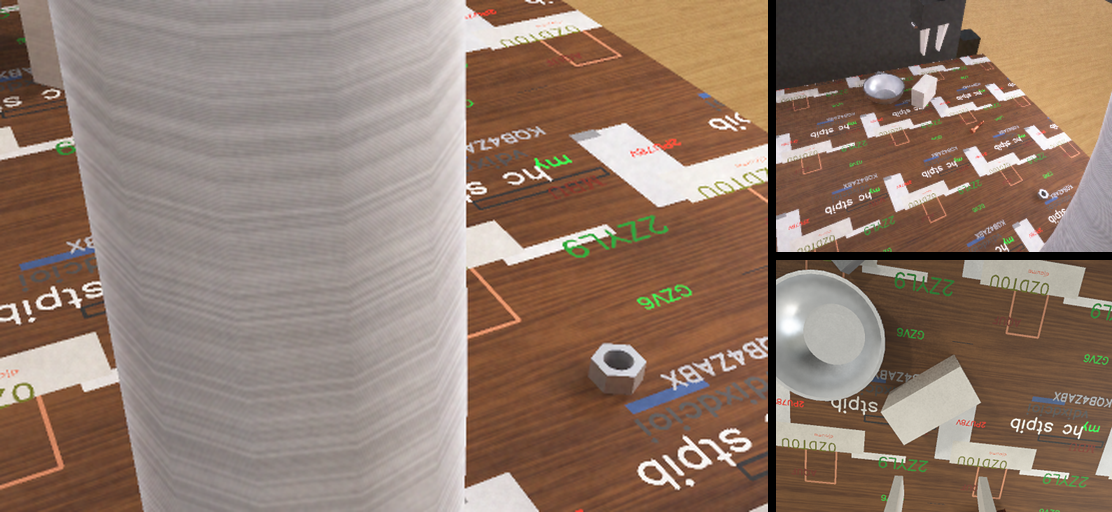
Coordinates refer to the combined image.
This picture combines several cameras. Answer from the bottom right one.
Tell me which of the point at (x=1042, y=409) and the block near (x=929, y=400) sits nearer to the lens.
block near (x=929, y=400)
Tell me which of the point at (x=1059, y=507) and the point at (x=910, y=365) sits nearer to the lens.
point at (x=910, y=365)
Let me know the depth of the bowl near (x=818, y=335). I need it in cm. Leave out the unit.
26.4
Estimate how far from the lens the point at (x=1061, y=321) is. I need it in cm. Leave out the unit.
27.7
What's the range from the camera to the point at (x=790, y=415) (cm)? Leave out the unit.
29.0
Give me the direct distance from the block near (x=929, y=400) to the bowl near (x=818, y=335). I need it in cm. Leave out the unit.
13.1
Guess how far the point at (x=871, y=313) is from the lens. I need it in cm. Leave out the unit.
24.3
